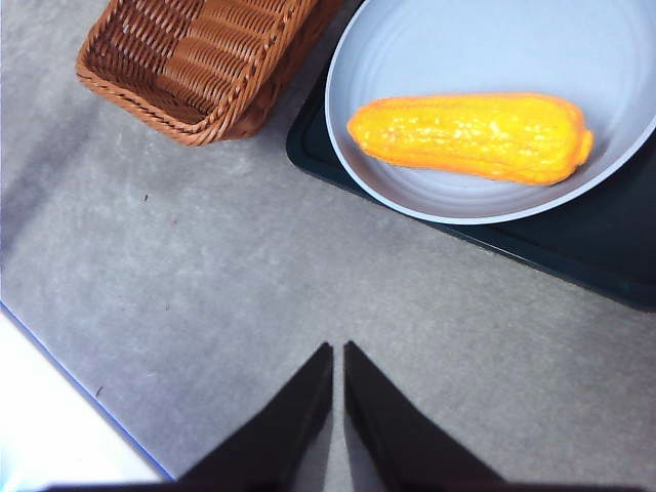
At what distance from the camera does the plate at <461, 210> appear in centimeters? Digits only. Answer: 26.3
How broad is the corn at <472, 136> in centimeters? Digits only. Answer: 4.2
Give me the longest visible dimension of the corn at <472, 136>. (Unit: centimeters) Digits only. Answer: 13.1
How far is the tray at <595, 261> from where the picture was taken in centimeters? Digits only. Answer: 24.0
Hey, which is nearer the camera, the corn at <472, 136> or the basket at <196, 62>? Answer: corn
